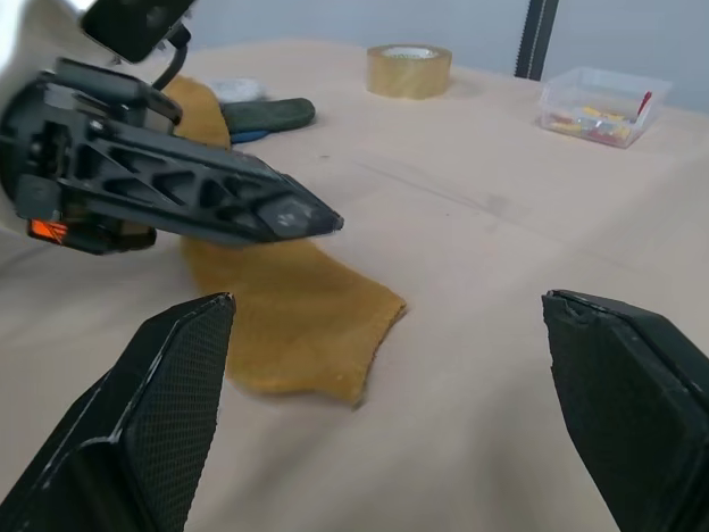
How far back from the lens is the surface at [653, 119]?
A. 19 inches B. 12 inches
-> A.
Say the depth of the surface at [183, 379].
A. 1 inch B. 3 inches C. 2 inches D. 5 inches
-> B.
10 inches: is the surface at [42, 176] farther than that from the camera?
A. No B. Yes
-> A.
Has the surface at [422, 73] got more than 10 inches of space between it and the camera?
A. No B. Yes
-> B.
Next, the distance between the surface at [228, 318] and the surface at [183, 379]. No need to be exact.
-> 1 inch
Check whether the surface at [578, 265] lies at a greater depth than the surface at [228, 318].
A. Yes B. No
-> A.
